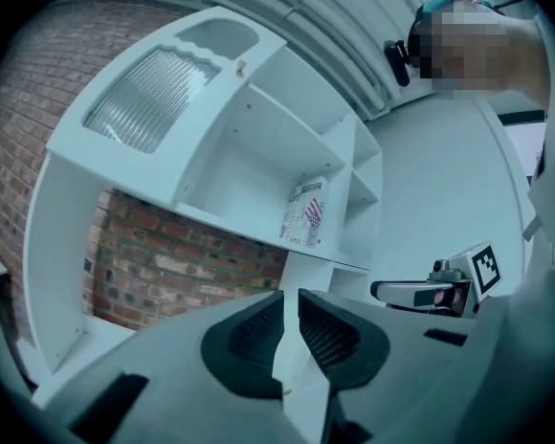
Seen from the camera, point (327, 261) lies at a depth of 40.6 cm.
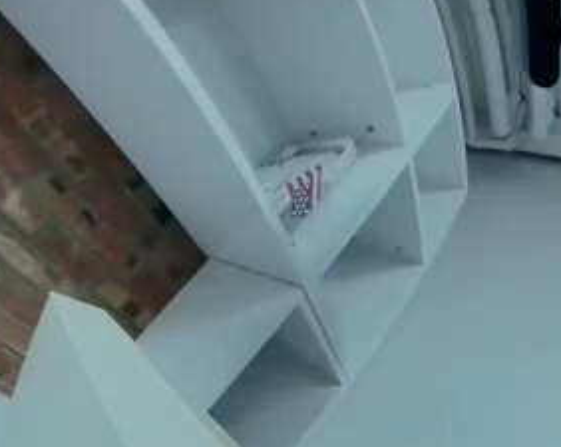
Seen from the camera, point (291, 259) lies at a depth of 36.6 cm.
